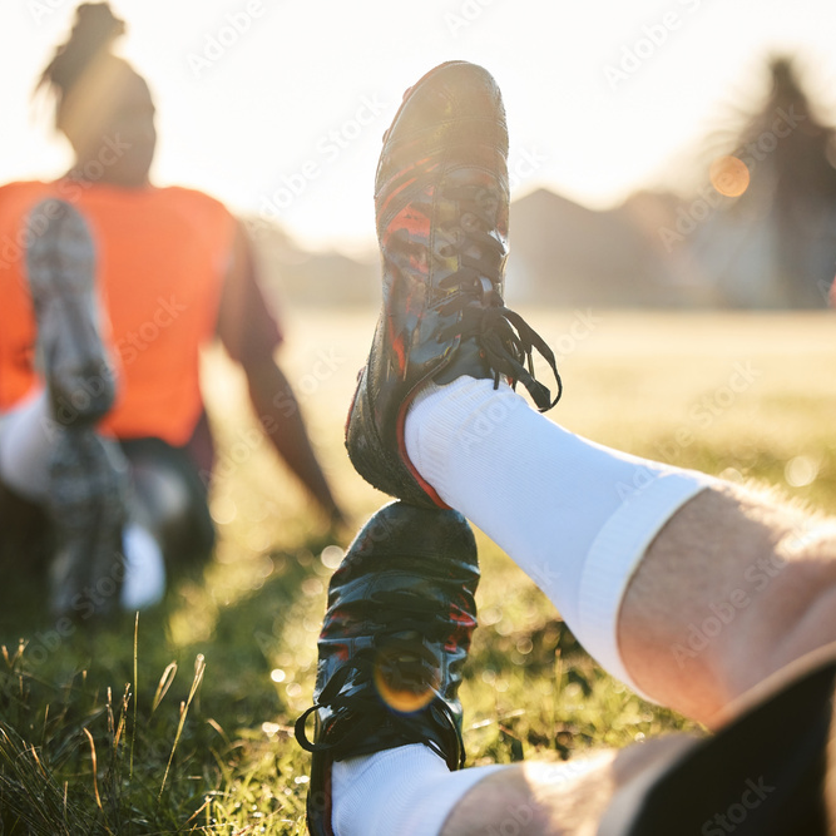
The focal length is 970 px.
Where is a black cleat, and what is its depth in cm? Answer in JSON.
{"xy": [439, 268], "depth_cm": 64.2}
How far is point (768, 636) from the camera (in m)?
0.385
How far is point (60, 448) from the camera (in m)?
0.838
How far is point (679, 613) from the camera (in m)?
0.400
